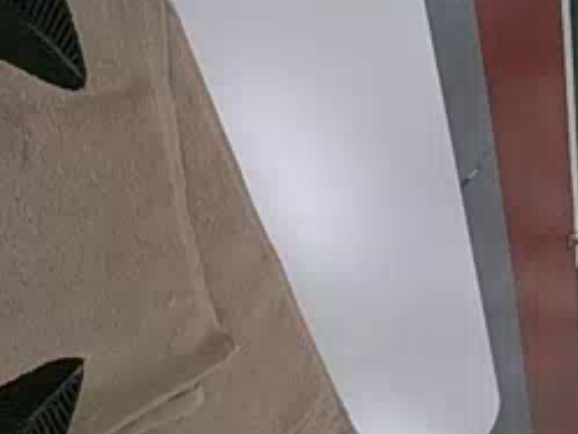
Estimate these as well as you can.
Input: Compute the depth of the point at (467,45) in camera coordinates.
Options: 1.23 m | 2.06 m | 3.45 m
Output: 2.06 m
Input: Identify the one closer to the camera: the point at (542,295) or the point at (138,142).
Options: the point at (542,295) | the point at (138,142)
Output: the point at (138,142)
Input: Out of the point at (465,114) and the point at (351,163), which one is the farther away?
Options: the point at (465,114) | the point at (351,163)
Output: the point at (465,114)
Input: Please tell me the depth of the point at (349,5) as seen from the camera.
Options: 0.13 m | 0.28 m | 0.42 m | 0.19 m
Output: 0.42 m
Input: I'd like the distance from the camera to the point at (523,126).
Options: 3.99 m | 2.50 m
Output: 2.50 m
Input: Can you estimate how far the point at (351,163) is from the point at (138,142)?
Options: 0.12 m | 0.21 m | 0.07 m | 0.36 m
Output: 0.21 m
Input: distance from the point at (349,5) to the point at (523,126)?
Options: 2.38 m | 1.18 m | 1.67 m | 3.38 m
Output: 2.38 m
